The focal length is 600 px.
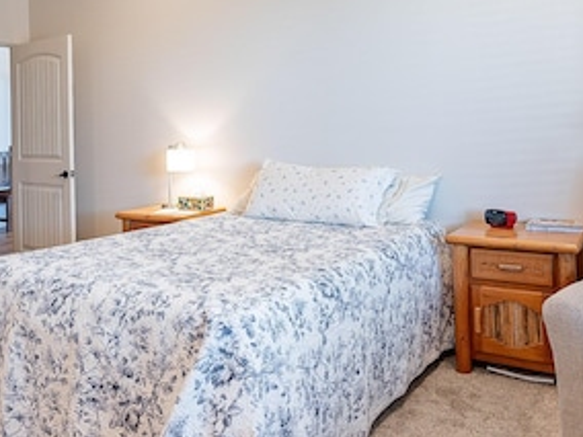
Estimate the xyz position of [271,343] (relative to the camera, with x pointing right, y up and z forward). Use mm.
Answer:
(-58, -348, 1750)

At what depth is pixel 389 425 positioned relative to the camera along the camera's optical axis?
96.3 inches

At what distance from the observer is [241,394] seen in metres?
1.64

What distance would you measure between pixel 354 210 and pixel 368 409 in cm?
109

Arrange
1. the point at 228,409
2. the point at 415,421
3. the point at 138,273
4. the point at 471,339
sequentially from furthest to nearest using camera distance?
1. the point at 471,339
2. the point at 415,421
3. the point at 138,273
4. the point at 228,409

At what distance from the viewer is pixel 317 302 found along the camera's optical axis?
199cm

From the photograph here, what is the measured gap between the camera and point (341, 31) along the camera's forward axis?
3486 mm

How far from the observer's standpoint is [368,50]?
3417mm

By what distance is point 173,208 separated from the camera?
4.11 m

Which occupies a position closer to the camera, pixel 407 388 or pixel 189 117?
pixel 407 388

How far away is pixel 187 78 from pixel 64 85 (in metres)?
1.07

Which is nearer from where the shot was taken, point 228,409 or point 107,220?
point 228,409

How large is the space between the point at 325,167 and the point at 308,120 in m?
0.33

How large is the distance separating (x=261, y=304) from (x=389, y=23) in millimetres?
2158

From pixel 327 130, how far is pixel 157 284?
1.93 m

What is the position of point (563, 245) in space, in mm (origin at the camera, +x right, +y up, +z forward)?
(1160, -103, 2612)

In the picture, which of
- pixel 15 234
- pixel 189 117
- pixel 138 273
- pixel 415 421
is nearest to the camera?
pixel 138 273

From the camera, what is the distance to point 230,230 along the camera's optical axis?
3046mm

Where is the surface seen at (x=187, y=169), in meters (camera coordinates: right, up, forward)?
(-0.71, 0.35, 4.03)

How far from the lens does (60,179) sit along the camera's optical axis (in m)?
4.57

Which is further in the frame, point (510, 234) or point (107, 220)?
point (107, 220)

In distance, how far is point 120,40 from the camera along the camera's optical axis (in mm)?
4422

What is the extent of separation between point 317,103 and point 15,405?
2322 millimetres
